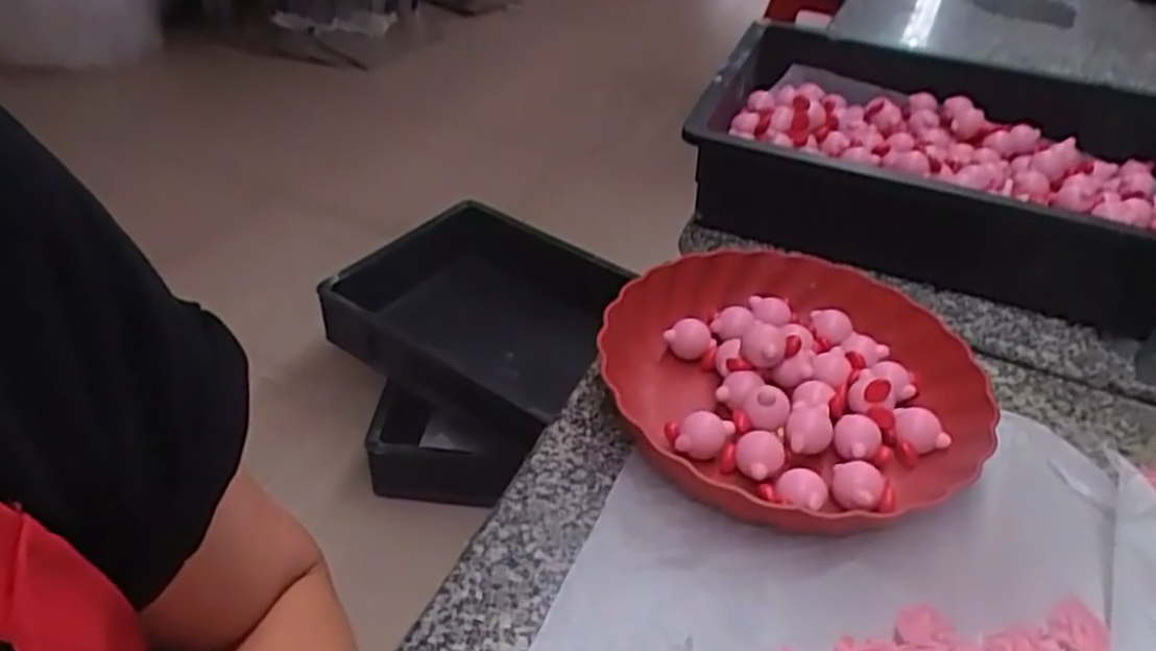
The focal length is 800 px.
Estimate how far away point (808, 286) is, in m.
0.521
